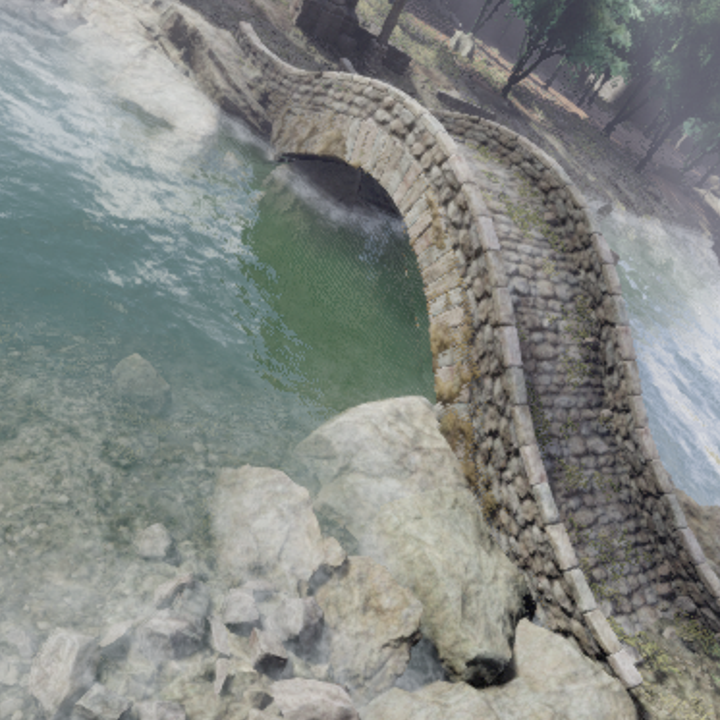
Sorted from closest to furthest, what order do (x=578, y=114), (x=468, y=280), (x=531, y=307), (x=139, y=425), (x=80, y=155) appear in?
1. (x=139, y=425)
2. (x=468, y=280)
3. (x=531, y=307)
4. (x=80, y=155)
5. (x=578, y=114)

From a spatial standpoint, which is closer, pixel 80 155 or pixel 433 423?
pixel 433 423

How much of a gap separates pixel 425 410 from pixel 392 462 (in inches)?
70.8

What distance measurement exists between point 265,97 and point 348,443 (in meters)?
11.8

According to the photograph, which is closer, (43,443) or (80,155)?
(43,443)

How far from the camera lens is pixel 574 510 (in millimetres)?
11898

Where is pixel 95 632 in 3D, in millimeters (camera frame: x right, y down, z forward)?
(-3236, 3331, 6960)

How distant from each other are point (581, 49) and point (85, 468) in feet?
106

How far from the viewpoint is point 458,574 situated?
30.6ft

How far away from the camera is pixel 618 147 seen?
44.3 meters

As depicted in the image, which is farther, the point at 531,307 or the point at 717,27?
the point at 717,27

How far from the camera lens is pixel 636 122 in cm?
6352

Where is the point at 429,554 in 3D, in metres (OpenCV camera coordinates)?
(1.05, 3.02, 9.27)

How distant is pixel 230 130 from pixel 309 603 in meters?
14.6

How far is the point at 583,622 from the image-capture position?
974 centimetres

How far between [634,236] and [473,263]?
2793 centimetres

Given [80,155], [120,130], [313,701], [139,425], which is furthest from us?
[120,130]

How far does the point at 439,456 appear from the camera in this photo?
11.7 m

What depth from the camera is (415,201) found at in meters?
13.4

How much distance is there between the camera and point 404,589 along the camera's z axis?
8.67 meters

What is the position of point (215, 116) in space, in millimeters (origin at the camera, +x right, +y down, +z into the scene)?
(-4039, -6540, 17707)

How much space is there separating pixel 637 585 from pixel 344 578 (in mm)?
6414

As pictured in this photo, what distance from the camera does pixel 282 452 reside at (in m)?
11.4
